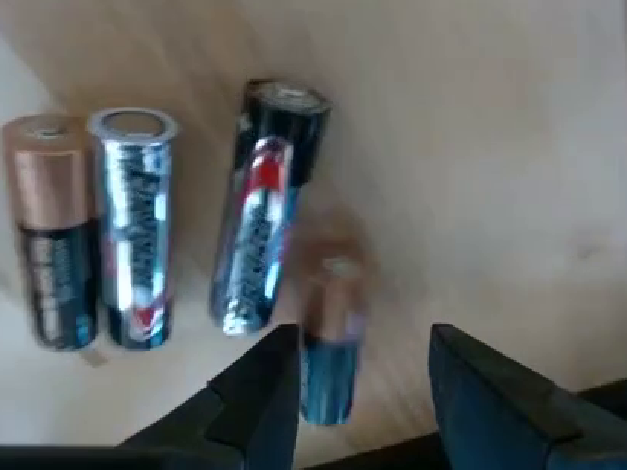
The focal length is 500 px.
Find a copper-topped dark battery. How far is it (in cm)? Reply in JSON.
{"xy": [45, 138], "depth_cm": 8.2}
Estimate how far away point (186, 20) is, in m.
0.077
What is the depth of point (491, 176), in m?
0.096
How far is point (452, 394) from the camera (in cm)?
9.0
